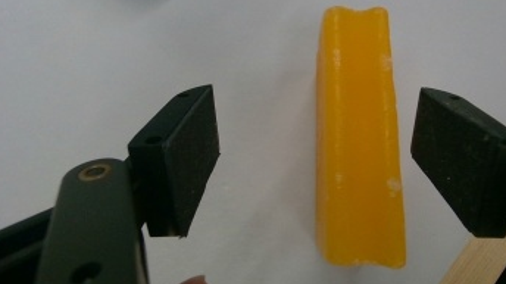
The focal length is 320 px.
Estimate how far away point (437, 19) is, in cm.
22.0
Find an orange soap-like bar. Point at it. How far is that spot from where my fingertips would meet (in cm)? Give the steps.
Where the fingertips would meet: pixel (308, 102), depth ≈ 10.8 cm
Orange soap-like bar: pixel (359, 214), depth ≈ 12.3 cm
Forward = object depth - fingertip depth = 12.3 - 10.8 = 1.5 cm
Right of the fingertips ≈ 2.0 cm
Down from the fingertips ≈ 4.2 cm
Straight-line distance = √(forward² + right² + down²) = √(1.5² + 2.0² + 4.2²) = 4.9 cm
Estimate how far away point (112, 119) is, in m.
0.194
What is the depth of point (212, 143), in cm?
10.6
